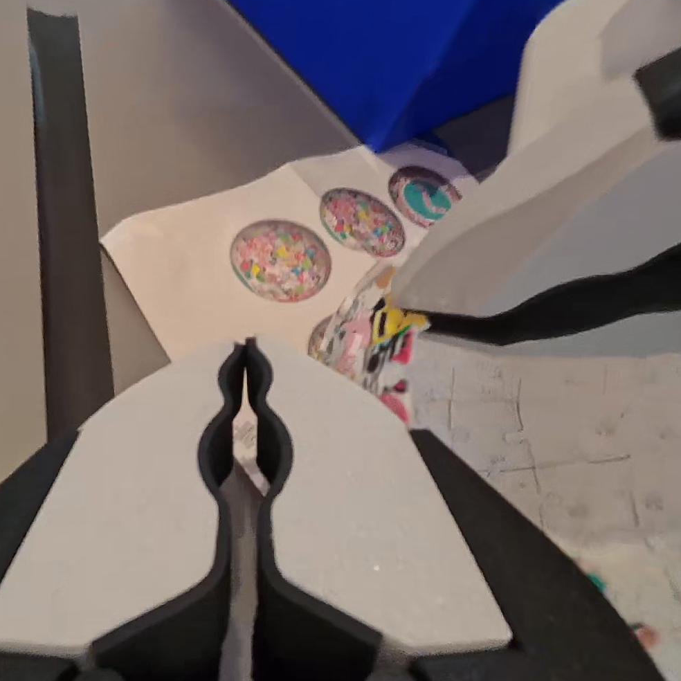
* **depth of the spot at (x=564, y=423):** 19.5 cm
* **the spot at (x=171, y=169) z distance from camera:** 25.8 cm
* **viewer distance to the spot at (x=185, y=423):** 9.3 cm
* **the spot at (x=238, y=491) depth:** 19.6 cm
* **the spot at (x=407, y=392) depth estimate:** 12.2 cm
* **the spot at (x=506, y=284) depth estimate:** 10.8 cm
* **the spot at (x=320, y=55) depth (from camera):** 30.7 cm
